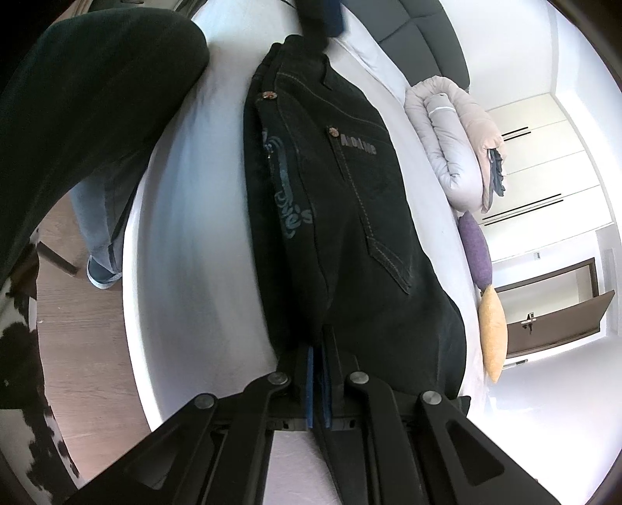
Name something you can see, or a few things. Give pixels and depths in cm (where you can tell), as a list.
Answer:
- dark brown door (556, 315)
- floor (81, 333)
- yellow cushion (493, 333): 76.5 cm
- wide bed (186, 232)
- dark padded headboard (423, 42)
- purple cushion (476, 248): 93.7 cm

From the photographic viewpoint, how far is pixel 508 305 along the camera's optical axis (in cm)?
281.4

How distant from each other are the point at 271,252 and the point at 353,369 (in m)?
0.07

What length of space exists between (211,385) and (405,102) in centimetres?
154.9

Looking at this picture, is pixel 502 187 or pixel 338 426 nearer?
pixel 338 426

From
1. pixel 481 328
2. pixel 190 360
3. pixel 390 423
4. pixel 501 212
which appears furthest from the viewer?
pixel 501 212

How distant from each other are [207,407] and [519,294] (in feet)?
13.64

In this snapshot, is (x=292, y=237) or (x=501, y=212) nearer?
(x=292, y=237)

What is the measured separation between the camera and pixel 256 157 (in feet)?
0.42

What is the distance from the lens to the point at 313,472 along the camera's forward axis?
0.11m

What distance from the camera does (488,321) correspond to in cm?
80.0

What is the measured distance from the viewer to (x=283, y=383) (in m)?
0.08

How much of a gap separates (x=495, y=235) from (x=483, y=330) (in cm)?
240.7

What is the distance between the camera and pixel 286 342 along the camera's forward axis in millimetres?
117

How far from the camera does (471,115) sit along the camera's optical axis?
788 millimetres

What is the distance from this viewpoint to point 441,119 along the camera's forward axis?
35.67 inches

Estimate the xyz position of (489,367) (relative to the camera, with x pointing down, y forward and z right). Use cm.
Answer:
(39.6, 74.0, 72.7)

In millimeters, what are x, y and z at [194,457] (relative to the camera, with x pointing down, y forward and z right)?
(48, 42, -30)
